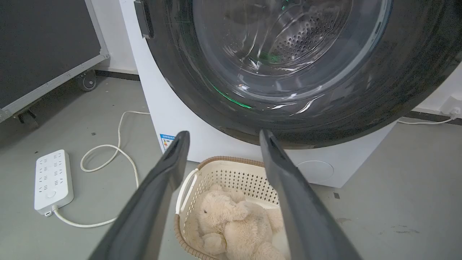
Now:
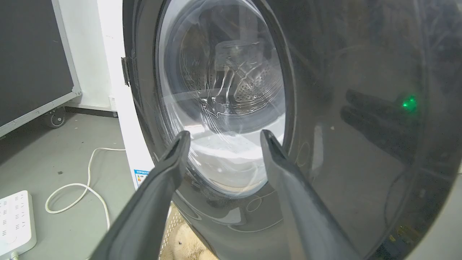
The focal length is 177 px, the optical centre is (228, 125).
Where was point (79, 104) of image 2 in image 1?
[108, 68]
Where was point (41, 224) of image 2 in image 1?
[77, 181]
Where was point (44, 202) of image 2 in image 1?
[79, 160]
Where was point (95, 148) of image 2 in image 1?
[124, 111]
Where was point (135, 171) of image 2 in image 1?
[161, 135]
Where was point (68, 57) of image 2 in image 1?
[92, 16]
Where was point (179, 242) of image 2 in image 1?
[205, 211]
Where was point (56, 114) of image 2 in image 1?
[87, 77]
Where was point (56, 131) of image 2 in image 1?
[89, 94]
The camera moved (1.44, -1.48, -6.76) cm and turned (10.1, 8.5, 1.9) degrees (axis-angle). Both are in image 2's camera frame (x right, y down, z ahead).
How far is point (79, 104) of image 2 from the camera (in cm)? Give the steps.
Match in image 1: (108, 68)
Lens distortion: small
Without the rotation = (108, 68) rotated by (-10.1, -8.5, -1.9) degrees = (70, 101)
Disparity in x = 70 − 79 = -9 px, too small to triangulate
Depth ≈ 108.4 cm
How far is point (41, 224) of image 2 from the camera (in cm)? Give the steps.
Match in image 1: (77, 181)
Lens distortion: too large to triangulate
Depth ≈ 52.2 cm
